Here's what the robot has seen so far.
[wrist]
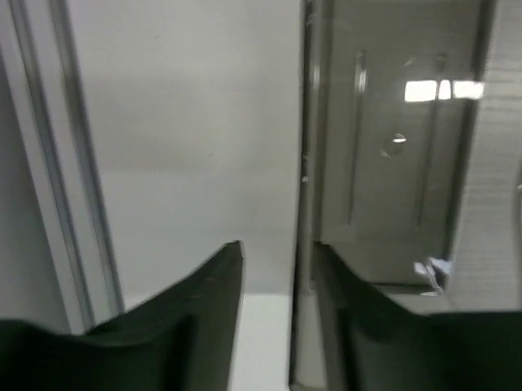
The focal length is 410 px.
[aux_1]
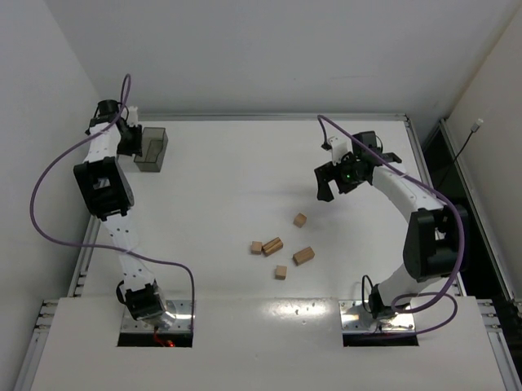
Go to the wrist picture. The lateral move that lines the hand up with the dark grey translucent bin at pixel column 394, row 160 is 2 inches right.
